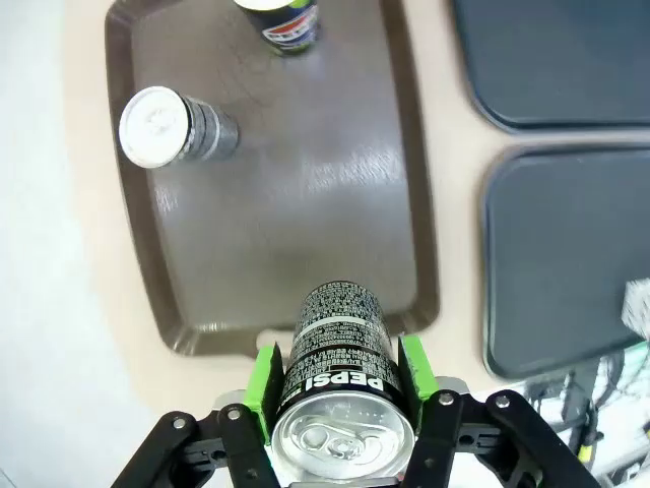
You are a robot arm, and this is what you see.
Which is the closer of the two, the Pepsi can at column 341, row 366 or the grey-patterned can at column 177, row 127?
The Pepsi can
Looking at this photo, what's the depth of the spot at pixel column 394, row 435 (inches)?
4.1in
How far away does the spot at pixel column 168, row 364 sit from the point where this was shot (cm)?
39.9cm
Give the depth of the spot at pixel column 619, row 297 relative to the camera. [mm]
341mm
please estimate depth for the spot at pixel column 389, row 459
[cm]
10.7cm
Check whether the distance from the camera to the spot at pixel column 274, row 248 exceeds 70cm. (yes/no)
No
